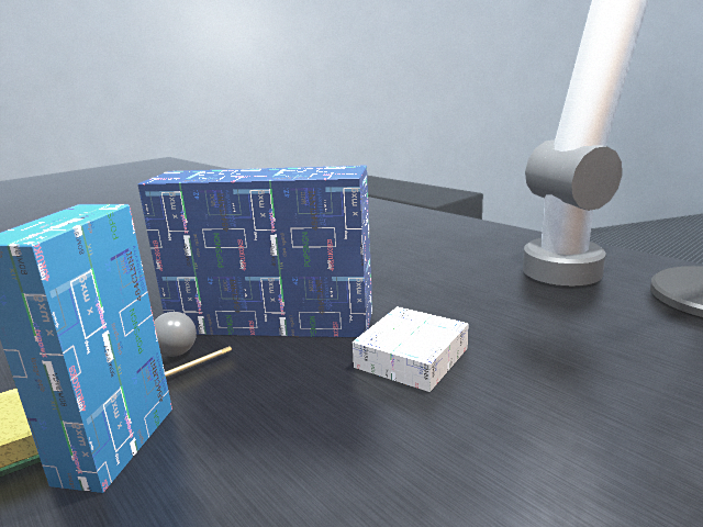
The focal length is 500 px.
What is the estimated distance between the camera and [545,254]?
586 mm

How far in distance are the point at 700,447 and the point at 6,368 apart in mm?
573

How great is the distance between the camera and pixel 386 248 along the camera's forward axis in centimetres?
74.1

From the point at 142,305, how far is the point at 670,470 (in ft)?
1.197

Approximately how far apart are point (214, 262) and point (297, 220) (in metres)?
0.095

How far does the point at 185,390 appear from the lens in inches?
16.73

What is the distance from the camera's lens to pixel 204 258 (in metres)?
0.484

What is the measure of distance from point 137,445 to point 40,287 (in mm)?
144

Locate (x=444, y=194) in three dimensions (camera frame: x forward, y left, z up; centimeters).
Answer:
(190.9, -35.2, 26.0)

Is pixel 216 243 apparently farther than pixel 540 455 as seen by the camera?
Yes

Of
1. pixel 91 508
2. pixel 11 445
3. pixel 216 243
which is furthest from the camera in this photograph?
pixel 216 243

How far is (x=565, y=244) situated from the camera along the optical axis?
578mm

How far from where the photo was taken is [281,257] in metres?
0.474

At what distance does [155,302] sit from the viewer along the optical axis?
1.968 ft

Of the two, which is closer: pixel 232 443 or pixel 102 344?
pixel 102 344

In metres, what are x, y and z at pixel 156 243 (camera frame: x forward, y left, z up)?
(0.485, 0.188, 0.020)

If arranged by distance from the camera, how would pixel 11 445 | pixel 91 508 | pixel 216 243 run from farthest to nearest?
pixel 216 243 → pixel 11 445 → pixel 91 508

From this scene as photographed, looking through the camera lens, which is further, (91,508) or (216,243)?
(216,243)

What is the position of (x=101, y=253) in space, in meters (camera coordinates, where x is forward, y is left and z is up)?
(0.315, 0.156, 0.007)

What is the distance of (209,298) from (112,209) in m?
0.184

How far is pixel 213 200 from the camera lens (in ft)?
1.516

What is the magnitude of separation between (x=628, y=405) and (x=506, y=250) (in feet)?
1.154

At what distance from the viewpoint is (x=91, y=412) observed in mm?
309
